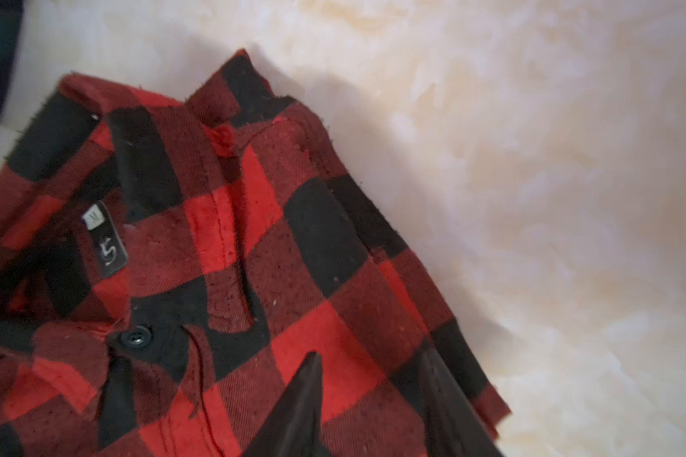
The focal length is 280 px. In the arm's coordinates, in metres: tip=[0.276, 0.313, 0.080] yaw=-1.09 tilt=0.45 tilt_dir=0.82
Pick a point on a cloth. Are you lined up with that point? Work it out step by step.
Cloth: pixel (146, 360)
Spot straight below the gripper: (372, 340)
Error right in the picture ≈ -0.119 m
Error up in the picture ≈ -0.026 m
Picture right, in the arm's axes = (cos(yaw), sin(yaw)) = (cos(-1.09), sin(-1.09)) = (0.462, -0.887)
Picture up, in the arm's axes = (-sin(yaw), cos(yaw)) = (0.887, 0.462)
Move = error right × picture right + error up × picture up = -0.119 × (0.462, -0.887) + (-0.026) × (0.887, 0.462) = (-0.078, 0.094) m
New position = tip + move = (0.276, 0.313) + (-0.078, 0.094) = (0.198, 0.407) m
Length of the move = √((-0.078)² + 0.094²) = 0.122 m
Lined up (within 0.02 m)? 0.122 ≥ 0.02, so no
